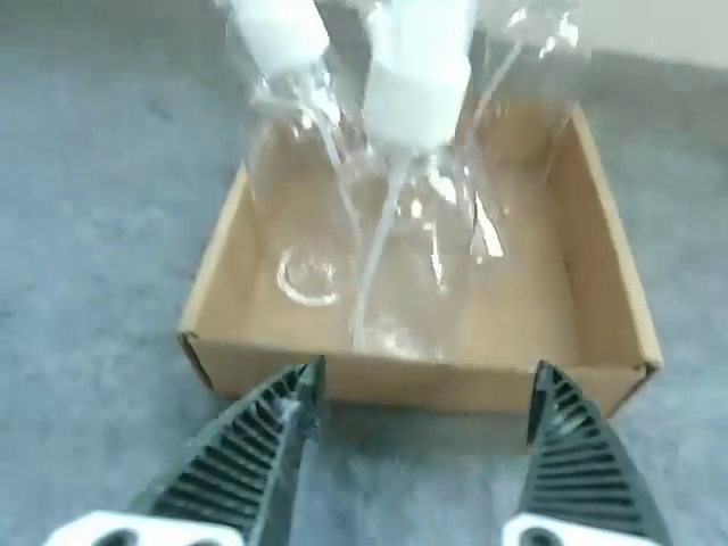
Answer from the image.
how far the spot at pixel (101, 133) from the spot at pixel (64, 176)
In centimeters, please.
4.1
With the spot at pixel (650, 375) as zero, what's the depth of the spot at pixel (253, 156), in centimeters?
6.2
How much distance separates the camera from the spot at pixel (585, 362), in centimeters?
19.8
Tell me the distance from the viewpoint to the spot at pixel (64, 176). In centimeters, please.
27.9
